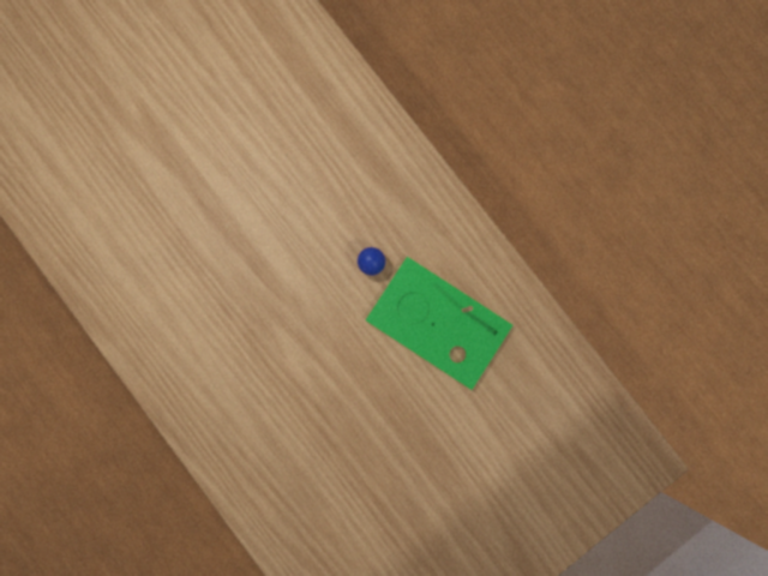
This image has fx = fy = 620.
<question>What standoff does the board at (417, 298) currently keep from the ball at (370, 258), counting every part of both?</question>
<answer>Approx. 0.7 in</answer>
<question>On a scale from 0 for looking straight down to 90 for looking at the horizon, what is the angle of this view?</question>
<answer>Approx. 4°</answer>
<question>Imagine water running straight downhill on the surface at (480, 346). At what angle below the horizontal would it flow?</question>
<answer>Approx. 0°</answer>
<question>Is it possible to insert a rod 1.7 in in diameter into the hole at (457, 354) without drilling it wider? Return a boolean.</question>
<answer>False</answer>
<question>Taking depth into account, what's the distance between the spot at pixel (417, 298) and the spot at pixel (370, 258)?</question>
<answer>Approx. 3.5 in</answer>
